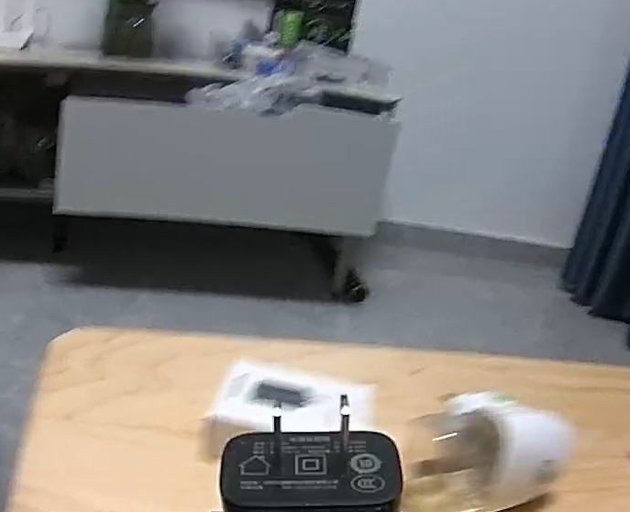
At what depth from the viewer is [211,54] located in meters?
1.440

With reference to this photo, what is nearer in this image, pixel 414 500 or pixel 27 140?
pixel 414 500

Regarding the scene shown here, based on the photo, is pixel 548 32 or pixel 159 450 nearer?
pixel 159 450

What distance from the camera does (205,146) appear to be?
1.182 meters

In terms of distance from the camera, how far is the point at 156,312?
4.132 feet

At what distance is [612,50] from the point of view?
5.556ft

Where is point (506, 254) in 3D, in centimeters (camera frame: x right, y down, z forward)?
(54.5, -1.3, 191.4)

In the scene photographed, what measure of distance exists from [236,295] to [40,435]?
1068 millimetres

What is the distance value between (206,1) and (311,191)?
1.948 ft

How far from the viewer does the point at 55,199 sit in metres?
1.157

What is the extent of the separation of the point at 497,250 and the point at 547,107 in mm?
431

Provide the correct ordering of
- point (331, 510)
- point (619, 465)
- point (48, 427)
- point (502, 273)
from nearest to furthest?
point (331, 510) < point (48, 427) < point (619, 465) < point (502, 273)

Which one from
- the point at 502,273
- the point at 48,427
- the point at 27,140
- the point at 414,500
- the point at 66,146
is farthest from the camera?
the point at 502,273

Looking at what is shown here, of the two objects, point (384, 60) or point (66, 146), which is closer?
point (66, 146)

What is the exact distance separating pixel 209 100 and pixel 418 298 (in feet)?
2.202

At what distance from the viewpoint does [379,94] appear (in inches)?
54.27

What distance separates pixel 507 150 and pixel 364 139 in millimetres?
699

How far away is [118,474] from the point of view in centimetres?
30.1

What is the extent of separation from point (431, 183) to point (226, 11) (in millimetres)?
695

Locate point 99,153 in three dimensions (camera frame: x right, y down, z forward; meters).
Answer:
(-0.368, -0.185, 1.139)

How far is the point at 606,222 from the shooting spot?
1.694m

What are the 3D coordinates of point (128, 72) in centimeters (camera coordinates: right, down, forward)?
(-33.9, -34.7, 121.1)

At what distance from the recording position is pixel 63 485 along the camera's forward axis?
28.6 cm
